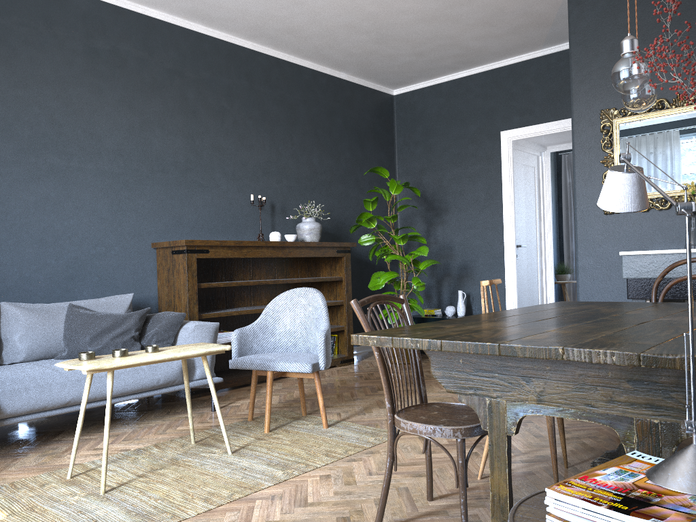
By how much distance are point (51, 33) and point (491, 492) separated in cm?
413

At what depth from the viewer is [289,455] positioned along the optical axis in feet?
9.83

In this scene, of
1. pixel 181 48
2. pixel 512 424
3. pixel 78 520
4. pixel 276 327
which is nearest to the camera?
pixel 512 424

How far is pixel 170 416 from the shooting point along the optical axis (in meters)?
3.89

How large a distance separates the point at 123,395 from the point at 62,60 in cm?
240

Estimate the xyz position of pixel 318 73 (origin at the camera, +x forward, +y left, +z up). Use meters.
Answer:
(6.14, 0.30, 2.01)

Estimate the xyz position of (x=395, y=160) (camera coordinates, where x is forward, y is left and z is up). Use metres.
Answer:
(7.10, -0.56, 1.30)

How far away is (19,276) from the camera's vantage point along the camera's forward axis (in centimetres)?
395

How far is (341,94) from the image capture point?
640 centimetres

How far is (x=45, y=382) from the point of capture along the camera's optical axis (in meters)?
3.20

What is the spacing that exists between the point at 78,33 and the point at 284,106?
6.51ft

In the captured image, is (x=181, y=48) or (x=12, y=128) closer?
(x=12, y=128)

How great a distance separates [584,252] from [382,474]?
2703 millimetres

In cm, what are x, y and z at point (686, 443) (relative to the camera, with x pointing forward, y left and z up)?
(298, -168, -86)

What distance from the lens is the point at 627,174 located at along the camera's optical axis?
1.40 m

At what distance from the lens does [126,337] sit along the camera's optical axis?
147 inches

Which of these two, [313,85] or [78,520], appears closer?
[78,520]

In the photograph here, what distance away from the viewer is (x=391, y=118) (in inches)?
278

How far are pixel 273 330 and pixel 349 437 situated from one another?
34.9 inches

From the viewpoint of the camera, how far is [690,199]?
13.3 feet

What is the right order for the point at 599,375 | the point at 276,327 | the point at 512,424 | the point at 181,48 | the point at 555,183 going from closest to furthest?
1. the point at 599,375
2. the point at 512,424
3. the point at 276,327
4. the point at 181,48
5. the point at 555,183

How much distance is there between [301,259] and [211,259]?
1055 mm

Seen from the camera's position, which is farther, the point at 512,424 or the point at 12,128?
the point at 12,128
